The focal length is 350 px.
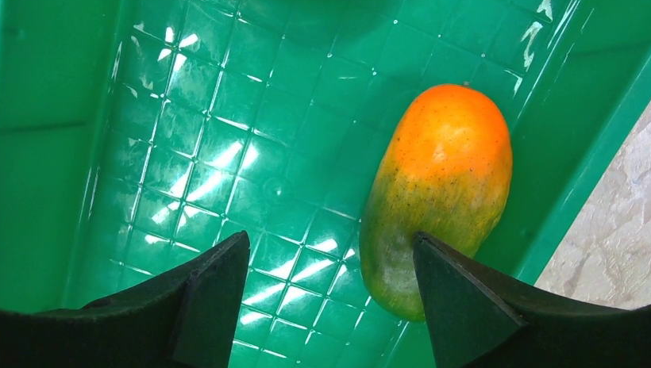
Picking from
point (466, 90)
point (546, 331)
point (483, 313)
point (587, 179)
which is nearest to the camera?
point (546, 331)

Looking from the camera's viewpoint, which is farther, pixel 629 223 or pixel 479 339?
pixel 629 223

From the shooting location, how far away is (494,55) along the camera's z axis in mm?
178

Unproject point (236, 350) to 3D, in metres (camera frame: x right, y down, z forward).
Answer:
(-0.060, 0.114, 0.233)

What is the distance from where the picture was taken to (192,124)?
0.641 feet

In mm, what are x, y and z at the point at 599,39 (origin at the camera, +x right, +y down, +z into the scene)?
(122, -64, 149)

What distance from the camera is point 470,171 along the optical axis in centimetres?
14.1

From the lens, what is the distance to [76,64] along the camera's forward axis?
0.547 ft

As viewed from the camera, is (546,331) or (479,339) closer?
(546,331)

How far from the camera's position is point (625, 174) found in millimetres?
191

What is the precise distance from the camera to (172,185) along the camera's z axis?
20.5 cm

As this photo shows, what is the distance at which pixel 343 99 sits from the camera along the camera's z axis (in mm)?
188

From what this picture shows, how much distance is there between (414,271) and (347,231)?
59 millimetres

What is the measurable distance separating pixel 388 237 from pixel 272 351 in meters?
0.134

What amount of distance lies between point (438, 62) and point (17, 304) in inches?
10.34

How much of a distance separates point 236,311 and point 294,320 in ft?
0.345

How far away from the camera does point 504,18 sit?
17.4 cm

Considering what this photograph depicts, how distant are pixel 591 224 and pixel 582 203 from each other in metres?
0.087

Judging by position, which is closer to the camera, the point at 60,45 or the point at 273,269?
the point at 60,45

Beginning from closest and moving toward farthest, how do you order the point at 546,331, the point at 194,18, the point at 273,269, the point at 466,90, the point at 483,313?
the point at 546,331 < the point at 483,313 < the point at 466,90 < the point at 194,18 < the point at 273,269

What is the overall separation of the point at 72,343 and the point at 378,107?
0.166 m

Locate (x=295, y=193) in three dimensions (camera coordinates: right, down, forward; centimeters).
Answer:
(-1.7, 0.6, 20.3)

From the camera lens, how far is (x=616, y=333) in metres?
0.044
